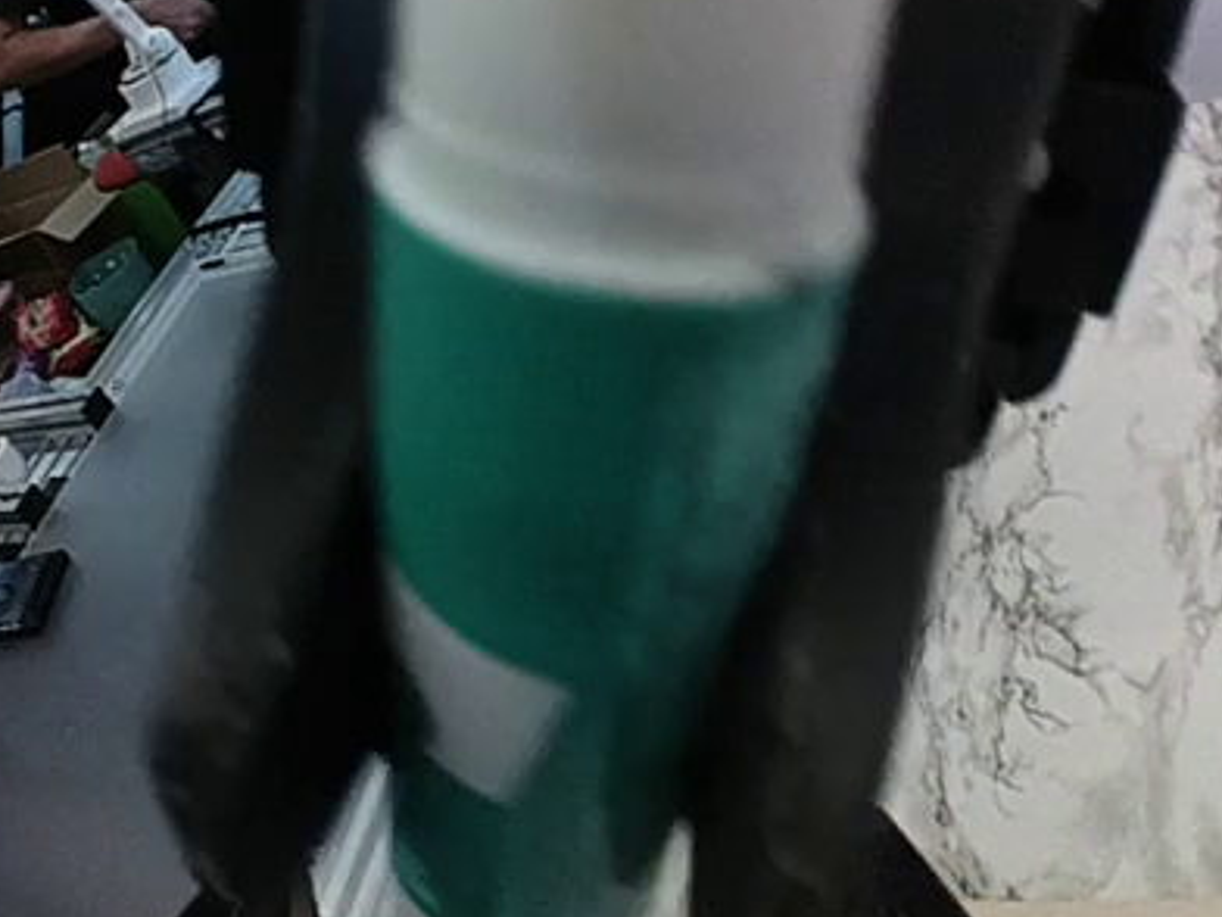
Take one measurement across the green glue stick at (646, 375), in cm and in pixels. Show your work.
Real span ≈ 1.7 cm
Edge pixels: (380, 346), (817, 395)
Span in the image = sqrt((817 - 380)^2 + (395 - 346)^2) = 440 px
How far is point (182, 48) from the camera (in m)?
1.403
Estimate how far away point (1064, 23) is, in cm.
6.5
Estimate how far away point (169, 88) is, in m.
1.387
